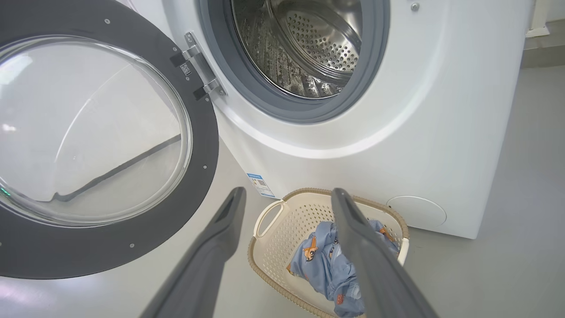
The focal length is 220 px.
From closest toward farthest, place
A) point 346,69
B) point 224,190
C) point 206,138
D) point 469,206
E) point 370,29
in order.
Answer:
1. point 370,29
2. point 469,206
3. point 206,138
4. point 346,69
5. point 224,190

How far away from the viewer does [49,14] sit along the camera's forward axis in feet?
0.923

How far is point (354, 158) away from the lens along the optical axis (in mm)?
395

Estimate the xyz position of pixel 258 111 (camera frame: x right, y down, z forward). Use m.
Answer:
(-0.048, -0.100, 0.464)

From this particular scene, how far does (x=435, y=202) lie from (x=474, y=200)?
5.5 centimetres

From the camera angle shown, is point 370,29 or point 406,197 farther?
point 406,197

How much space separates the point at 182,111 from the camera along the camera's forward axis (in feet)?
1.420

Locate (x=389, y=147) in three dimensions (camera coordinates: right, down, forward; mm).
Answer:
(171, -17, 340)

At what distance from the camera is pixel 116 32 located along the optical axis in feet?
1.110

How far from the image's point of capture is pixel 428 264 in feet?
1.330

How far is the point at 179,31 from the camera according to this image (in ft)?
1.351

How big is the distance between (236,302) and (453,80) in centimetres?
57.8

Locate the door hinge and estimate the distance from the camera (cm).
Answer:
[199, 66], 43.1 cm

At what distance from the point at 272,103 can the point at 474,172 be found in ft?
1.129

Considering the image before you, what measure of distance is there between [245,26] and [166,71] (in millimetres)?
193

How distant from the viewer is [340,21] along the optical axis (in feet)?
1.759

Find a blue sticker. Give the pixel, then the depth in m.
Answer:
(261, 185), 0.685 m

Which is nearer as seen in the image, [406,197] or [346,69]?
[406,197]

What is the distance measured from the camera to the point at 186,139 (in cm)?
44.9

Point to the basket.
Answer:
(274, 269)
